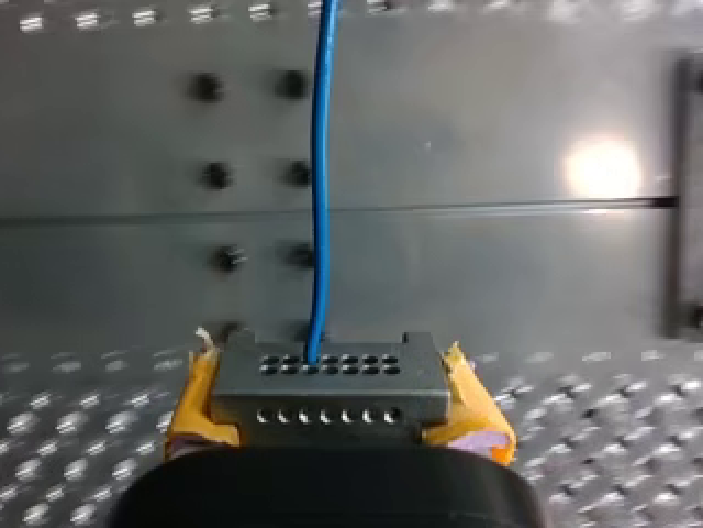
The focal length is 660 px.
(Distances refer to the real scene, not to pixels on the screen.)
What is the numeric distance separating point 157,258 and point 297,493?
181 millimetres

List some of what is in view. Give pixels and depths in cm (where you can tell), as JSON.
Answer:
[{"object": "cable", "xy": [321, 174]}, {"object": "grey connector", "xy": [330, 372], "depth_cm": 12.1}]

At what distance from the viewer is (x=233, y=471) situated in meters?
0.078

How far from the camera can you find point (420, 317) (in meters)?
0.245

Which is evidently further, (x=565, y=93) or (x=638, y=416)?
(x=638, y=416)

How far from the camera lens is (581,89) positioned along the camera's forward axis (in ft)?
0.754

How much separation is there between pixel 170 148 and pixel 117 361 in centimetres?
8.4

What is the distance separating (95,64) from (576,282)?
0.186 m

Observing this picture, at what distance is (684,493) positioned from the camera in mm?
256

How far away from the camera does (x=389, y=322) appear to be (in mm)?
245

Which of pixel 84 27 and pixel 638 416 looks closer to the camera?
pixel 84 27

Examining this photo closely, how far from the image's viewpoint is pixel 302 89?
23.0cm

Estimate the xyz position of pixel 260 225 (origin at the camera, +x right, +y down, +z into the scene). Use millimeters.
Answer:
(-33, -14, 239)

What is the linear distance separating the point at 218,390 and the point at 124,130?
0.487ft

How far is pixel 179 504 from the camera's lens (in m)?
0.074

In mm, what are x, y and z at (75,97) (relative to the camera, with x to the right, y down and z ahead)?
(-97, -58, 231)

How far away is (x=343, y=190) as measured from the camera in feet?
0.775
